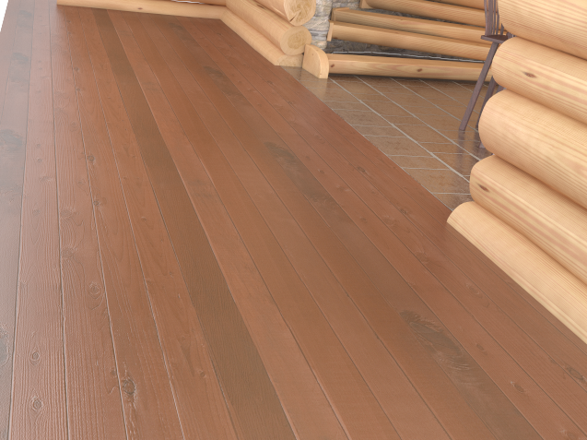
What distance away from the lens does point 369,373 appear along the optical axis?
3391 millimetres

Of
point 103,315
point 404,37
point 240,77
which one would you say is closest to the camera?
point 103,315

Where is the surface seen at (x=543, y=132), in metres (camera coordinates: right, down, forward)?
(1.32, -0.47, 4.41)

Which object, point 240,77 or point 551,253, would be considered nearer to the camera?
point 551,253

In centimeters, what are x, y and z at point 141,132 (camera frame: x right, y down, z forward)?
(-114, -66, 608)

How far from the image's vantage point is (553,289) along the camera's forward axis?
4214mm

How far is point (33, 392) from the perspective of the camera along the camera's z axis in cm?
292

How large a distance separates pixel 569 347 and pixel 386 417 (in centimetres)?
120

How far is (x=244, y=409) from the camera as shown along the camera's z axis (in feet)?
9.93

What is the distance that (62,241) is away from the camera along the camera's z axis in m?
4.13

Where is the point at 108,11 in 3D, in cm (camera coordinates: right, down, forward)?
(-257, -289, 1116)

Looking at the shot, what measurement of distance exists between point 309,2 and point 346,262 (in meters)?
5.23

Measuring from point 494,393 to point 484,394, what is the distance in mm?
49

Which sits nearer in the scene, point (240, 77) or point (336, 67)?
point (240, 77)

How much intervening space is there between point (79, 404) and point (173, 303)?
875 millimetres

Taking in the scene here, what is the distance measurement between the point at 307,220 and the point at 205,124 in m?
1.99

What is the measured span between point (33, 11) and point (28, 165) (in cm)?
604

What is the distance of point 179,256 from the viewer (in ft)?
13.6

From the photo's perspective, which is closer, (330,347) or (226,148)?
(330,347)

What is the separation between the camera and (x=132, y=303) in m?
3.63

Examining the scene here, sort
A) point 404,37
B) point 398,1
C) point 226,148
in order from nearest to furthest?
point 226,148 < point 404,37 < point 398,1

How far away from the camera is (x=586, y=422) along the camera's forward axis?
10.8 ft

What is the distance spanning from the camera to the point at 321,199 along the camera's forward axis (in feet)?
17.2
